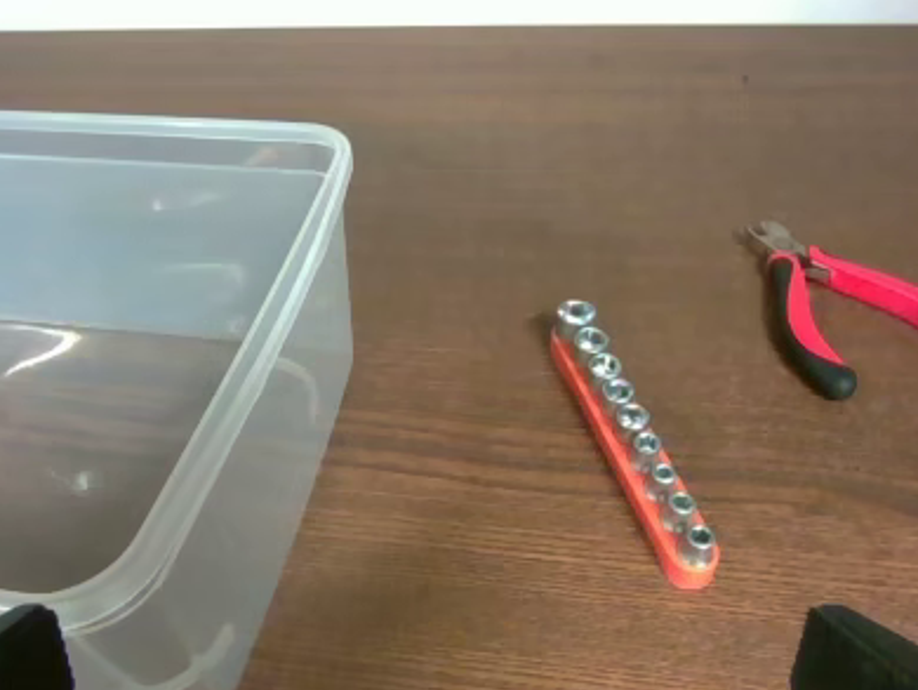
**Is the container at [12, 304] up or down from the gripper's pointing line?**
down

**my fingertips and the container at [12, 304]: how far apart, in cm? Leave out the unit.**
32.8

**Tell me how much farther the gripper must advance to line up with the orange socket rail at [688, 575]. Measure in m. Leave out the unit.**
0.119

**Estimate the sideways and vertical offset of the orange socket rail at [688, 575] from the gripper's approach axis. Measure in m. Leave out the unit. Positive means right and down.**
[0.083, 0.088]

